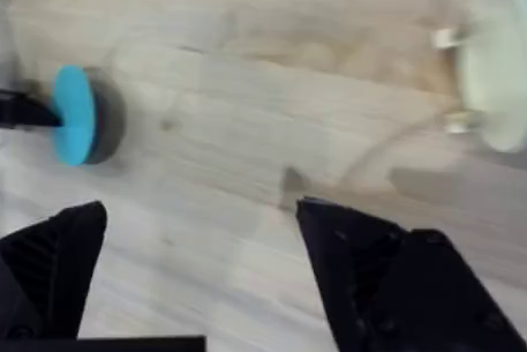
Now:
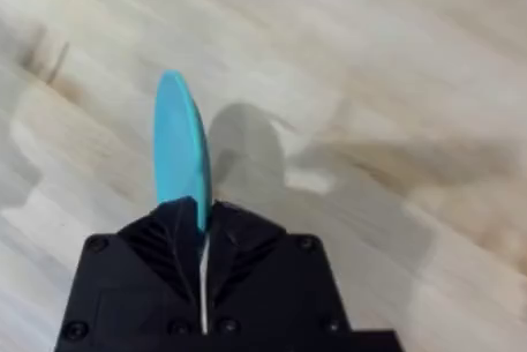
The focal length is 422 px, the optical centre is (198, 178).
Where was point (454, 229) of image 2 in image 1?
[352, 76]
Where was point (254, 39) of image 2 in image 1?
out of view
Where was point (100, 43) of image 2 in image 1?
[57, 49]
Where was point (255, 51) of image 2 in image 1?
[157, 5]
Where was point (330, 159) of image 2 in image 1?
[237, 62]
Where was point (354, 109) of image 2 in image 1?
[241, 15]
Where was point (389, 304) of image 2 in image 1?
[324, 161]
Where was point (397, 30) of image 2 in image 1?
out of view
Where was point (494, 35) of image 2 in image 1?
out of view
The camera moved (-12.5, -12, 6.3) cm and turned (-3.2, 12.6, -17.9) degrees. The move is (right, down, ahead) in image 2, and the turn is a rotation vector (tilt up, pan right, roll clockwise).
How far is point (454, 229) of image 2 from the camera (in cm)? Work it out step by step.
Same point in image 1: (352, 76)
Lens distortion: small
Corrected for the turn = (352, 76) rotated by (3.2, -12.6, 17.9) degrees = (281, 94)
Disparity in x = 281 − 454 = -173 px
Pixels from centre = 281 − 198 = 83 px
Depth = (focal length × move right − pixels from centre × move ahead) ÷ disparity = (422 × (-12.5) − 83 × 6.3) ÷ (-173) = (-5275 − 522.9) ÷ (-173) = -5797.9 ÷ (-173) = 33.5 cm
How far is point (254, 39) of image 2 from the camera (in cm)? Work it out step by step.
Same point in image 1: out of view, so can't triangulate
Depth ≈ 36.4 cm
